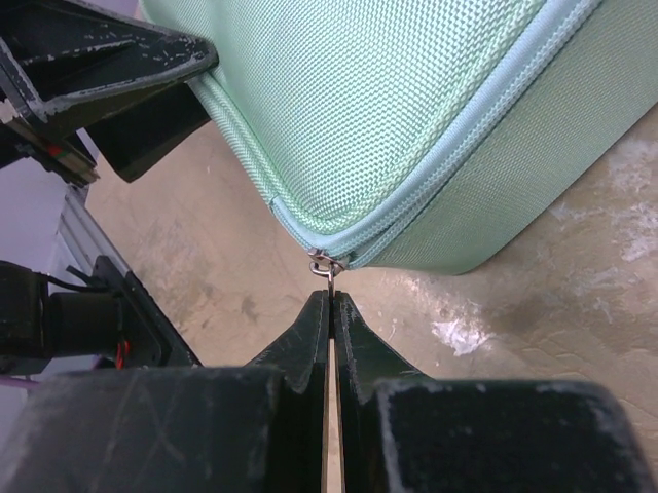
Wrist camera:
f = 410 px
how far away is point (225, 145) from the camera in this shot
About 13.1 inches.

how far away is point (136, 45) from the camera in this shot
About 7.3 inches.

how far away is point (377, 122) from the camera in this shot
About 4.4 inches.

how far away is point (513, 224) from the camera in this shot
About 6.2 inches.

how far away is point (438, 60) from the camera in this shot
About 4.0 inches.

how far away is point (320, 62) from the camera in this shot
About 5.1 inches.

